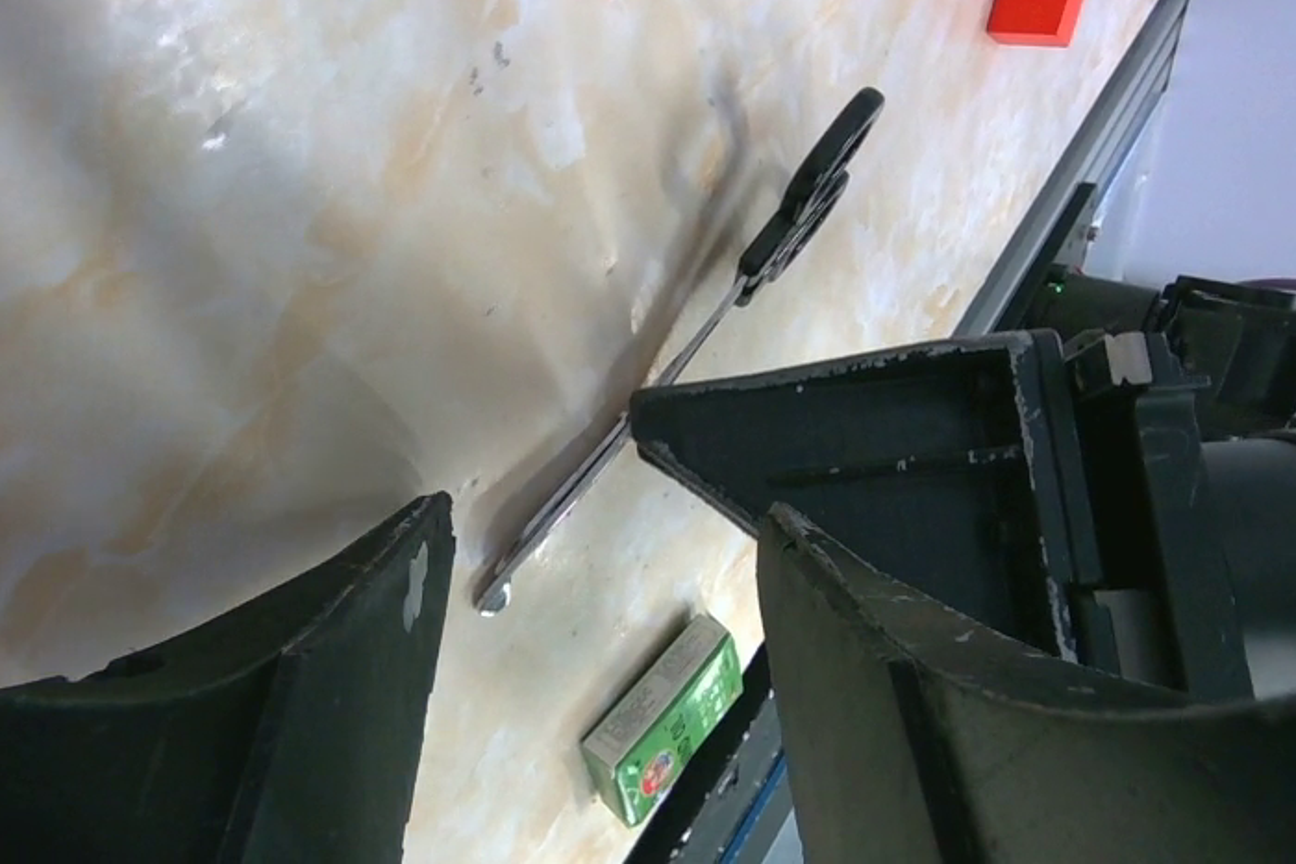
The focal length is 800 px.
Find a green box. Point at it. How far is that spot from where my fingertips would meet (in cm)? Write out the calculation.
Where the fingertips would meet: at (598, 524), depth ≈ 14.9 cm
Green box: at (652, 729), depth ≈ 23.5 cm
Forward = object depth − fingertip depth = 23.5 − 14.9 = 8.6 cm
Right of the fingertips ≈ 1.6 cm
Down from the fingertips ≈ 7.2 cm
Total distance = √(forward² + right² + down²) = √(8.6² + 1.6² + 7.2²) = 11.3 cm
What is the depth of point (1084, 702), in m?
0.06
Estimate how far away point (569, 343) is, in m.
0.17
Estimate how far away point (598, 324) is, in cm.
17.9
